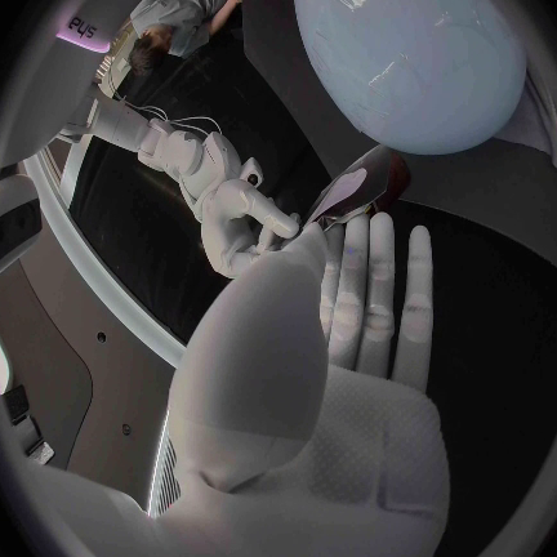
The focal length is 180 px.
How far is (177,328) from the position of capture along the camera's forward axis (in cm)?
146.3

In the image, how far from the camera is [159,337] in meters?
1.342

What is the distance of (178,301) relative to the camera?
135.5cm

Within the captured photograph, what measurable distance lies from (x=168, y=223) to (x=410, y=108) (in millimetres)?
1366

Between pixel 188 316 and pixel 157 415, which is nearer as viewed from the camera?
pixel 157 415

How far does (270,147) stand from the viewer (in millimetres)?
923

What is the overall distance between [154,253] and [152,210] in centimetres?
26.8

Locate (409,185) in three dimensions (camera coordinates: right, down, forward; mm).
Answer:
(279, -162, 289)

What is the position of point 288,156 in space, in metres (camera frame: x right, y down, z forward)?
(0.053, -0.591, 0.958)

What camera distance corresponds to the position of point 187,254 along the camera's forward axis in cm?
121.9

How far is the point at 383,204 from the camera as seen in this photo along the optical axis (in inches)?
11.26

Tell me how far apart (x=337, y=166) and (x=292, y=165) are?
486 mm

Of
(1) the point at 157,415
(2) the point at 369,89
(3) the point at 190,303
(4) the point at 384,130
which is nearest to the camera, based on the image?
(2) the point at 369,89

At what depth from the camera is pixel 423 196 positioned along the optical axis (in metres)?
0.271

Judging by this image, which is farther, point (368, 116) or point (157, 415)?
point (157, 415)

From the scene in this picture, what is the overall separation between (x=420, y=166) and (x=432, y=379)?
48.6cm

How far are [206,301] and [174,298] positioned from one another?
0.946 ft

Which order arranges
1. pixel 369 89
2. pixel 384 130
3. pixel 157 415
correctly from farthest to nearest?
1. pixel 157 415
2. pixel 384 130
3. pixel 369 89

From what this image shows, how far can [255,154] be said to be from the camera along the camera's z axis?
931mm

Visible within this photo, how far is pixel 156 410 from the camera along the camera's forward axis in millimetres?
990

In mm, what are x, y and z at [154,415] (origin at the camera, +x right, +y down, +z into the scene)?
(-927, 806, 952)

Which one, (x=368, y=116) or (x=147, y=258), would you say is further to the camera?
(x=147, y=258)

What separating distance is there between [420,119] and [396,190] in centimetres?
28.2
